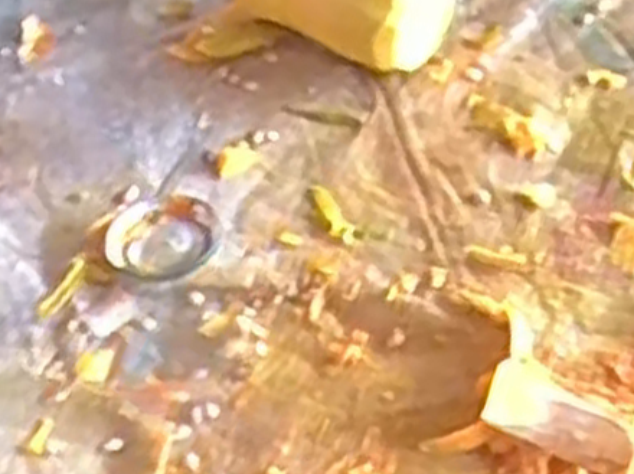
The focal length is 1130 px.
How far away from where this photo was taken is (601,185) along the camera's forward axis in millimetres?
667

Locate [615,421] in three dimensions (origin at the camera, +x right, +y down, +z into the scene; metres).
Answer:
(0.144, 0.089, 0.551)

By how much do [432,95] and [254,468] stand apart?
10.92 inches

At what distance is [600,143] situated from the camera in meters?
0.69

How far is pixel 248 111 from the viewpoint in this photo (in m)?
0.74

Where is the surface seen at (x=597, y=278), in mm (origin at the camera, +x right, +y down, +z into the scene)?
(154, 23, 623)

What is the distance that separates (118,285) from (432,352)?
184 millimetres

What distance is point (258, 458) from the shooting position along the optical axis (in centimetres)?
57.7

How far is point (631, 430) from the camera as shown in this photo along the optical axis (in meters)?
0.55

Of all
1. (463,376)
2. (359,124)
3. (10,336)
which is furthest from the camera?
(359,124)

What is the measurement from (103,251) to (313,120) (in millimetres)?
169

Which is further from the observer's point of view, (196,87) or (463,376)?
(196,87)

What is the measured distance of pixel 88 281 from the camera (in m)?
0.65

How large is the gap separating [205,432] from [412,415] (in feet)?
0.35

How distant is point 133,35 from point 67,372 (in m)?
0.28

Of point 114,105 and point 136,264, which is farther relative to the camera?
point 114,105

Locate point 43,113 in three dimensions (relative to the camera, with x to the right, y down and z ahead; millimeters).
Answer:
(-181, -82, 751)

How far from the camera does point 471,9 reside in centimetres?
78.8

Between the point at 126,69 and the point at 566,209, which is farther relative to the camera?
the point at 126,69

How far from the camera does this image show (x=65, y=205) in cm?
69.6

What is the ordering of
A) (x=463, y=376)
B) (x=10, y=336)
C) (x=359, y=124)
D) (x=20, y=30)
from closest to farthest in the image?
1. (x=463, y=376)
2. (x=10, y=336)
3. (x=359, y=124)
4. (x=20, y=30)

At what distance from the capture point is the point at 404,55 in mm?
721

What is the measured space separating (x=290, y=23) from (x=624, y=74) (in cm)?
22.2
